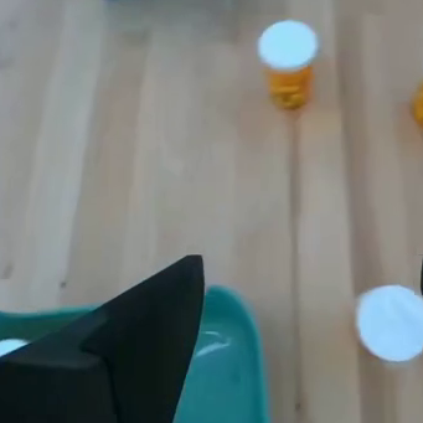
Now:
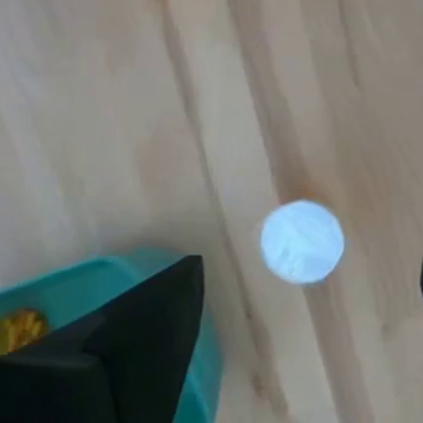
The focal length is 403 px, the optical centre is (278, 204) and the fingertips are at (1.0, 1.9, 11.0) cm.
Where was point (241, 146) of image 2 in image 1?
[329, 250]
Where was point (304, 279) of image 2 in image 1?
[383, 356]
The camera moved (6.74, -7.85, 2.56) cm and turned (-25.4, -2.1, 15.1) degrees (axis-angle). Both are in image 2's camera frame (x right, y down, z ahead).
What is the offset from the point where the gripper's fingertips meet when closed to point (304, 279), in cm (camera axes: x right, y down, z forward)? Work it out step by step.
Same point in image 1: (383, 356)
Lens distortion: small
With the camera's turn undone = (383, 356) rotated by (25.4, 2.1, -15.1) degrees = (405, 140)
Parallax in y = 140 - 279 = -139 px
Pixels from centre = 140 - 204 = -64 px
Depth = (focal length * move down - pixels from centre * move ahead) / parallax = (403 * (-7.85) - (-64) * 2.56) / (-139) = (-3163.55 - (-163.84)) / (-139) = -2999.71 / (-139) = 21.6 cm
Right of the camera = (x - centre x) * depth / focal length = (304 - 278) * 21.6 / 403 = 1.4 cm
Down from the camera = (y - centre y) * depth / focal length = (279 - 204) * 21.6 / 403 = 4.0 cm
From the fingertips = (right, down, depth) - fingertips = (1.4, 4.0, 21.6) - (1.0, 1.9, 11.0) = (0.4, 2.1, 10.6) cm
Between the fingers? no
